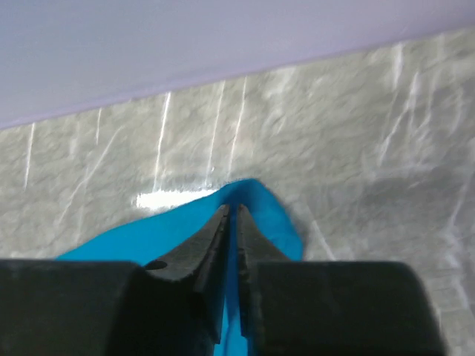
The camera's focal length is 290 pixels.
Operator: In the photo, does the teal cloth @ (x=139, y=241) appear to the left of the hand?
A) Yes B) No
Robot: A)
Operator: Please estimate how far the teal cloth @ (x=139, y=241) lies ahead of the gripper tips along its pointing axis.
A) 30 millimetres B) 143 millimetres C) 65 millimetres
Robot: A)
